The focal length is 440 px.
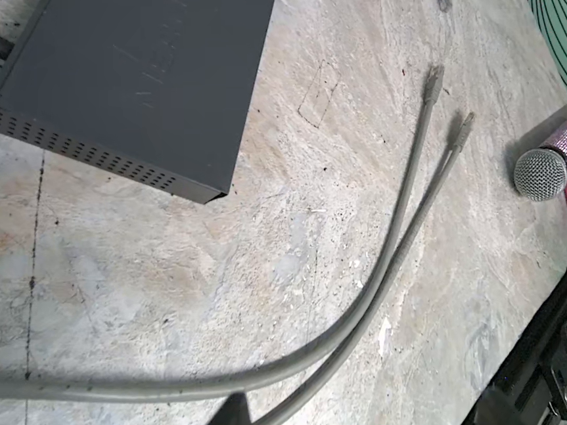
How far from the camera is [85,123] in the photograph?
20.6 cm

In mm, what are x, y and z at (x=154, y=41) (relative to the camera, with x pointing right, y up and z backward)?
(-63, 81, -230)

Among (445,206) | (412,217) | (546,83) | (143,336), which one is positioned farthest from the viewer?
(546,83)

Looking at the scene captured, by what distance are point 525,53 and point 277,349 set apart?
491mm

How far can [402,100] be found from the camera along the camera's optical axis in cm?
36.1

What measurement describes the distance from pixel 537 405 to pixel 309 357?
240mm

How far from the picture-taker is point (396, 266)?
12.16 inches

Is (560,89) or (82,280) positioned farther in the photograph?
(560,89)

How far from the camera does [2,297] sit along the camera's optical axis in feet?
0.667

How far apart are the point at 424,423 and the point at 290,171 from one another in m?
0.179

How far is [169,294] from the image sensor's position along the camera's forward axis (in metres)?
0.235

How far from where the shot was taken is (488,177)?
0.406 metres

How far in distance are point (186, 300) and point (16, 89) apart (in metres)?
0.114

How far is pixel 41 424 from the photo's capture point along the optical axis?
20.1 cm

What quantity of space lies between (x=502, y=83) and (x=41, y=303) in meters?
0.466

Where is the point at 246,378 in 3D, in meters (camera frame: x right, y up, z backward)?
(-0.016, -0.077, -0.245)

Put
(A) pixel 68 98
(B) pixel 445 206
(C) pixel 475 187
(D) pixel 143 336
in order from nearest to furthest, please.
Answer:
1. (A) pixel 68 98
2. (D) pixel 143 336
3. (B) pixel 445 206
4. (C) pixel 475 187

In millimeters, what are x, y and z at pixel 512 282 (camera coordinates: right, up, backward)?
(213, -61, -387)

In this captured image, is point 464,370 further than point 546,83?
No

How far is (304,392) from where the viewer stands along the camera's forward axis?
10.03 inches

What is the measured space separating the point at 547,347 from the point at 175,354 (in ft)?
1.094

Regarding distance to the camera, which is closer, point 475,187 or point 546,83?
point 475,187

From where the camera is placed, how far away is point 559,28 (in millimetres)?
604
